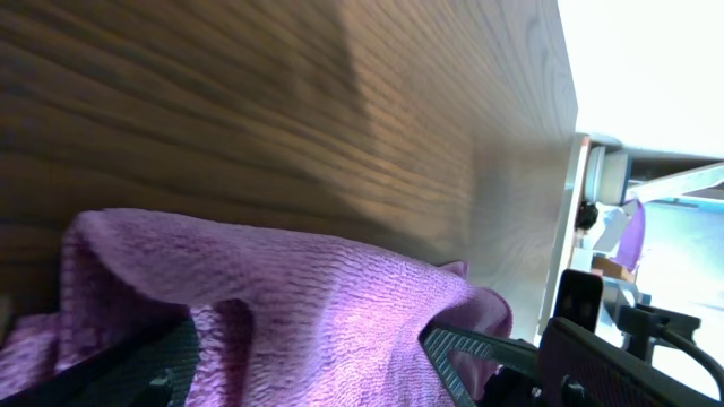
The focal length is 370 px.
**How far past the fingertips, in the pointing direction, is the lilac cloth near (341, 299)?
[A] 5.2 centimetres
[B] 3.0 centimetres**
[B] 3.0 centimetres

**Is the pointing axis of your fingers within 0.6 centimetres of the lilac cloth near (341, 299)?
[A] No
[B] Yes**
[A] No

